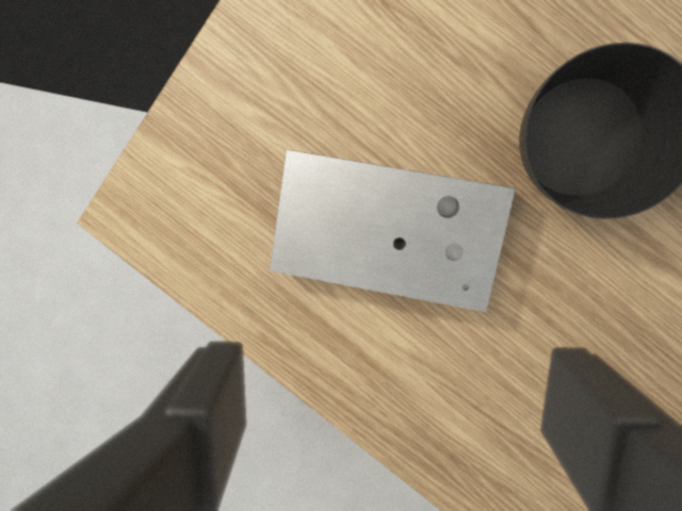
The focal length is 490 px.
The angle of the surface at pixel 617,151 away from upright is 90 deg.
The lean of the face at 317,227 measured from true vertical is 90 deg.
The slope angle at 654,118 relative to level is 75 deg.
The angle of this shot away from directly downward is 13 deg.
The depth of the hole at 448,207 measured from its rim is 2 centimeters.
